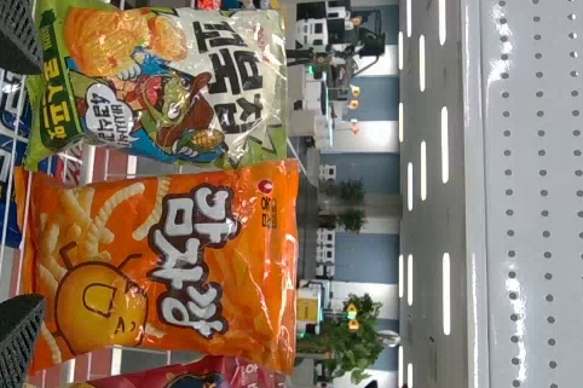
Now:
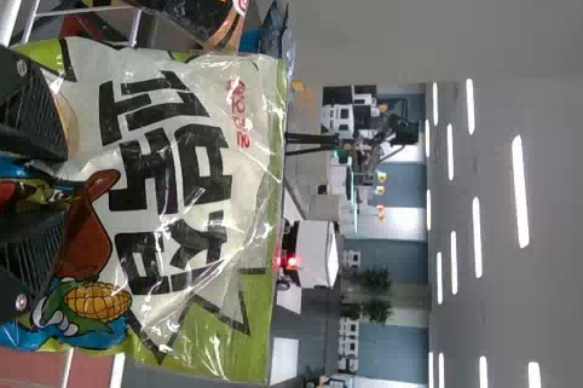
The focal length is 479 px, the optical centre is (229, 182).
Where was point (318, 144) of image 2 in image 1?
[294, 58]
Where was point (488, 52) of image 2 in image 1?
out of view
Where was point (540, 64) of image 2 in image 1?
out of view
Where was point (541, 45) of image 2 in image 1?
out of view
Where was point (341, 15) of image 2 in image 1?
out of view
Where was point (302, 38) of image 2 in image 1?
out of view
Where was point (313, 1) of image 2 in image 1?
out of view
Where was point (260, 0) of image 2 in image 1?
out of view
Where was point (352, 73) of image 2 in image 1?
out of view
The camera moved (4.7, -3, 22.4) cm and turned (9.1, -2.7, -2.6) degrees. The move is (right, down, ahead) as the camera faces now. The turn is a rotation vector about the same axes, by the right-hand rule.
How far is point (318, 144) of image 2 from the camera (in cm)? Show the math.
Match in image 1: (294, 58)
Lens distortion: small
Without the rotation = (294, 58) rotated by (-9.1, 2.7, 2.6) degrees = (319, 139)
Parallax in y = 139 - 144 = -5 px, too small to triangulate
Estimated depth ≈ 205.1 cm
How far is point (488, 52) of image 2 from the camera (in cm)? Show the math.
Match in image 1: out of view, so can't triangulate
Estimated depth ≈ 176.5 cm
